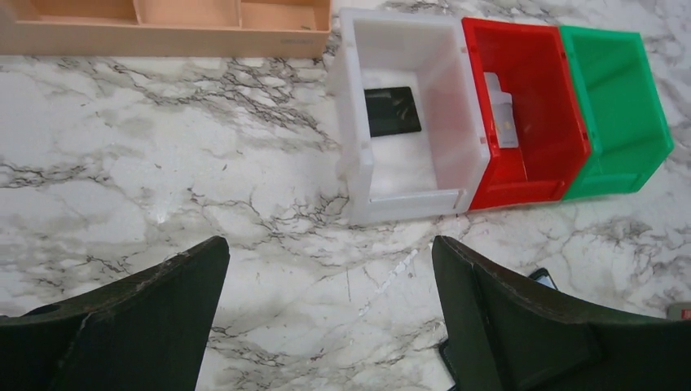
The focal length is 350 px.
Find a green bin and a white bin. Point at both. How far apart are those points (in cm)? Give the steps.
Green bin: at (622, 113), depth ≈ 41.7 cm
White bin: at (413, 173), depth ≈ 37.1 cm
Gap in the image plane ≈ 27.0 cm
Depth gap = 41.7 - 37.1 = 4.6 cm
Total distance = √(gap in the image plane² + depth gap²) = √(27.0² + 4.6²) = 27.4 cm
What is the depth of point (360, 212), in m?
0.308
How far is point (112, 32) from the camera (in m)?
0.286
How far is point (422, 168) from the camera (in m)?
0.374
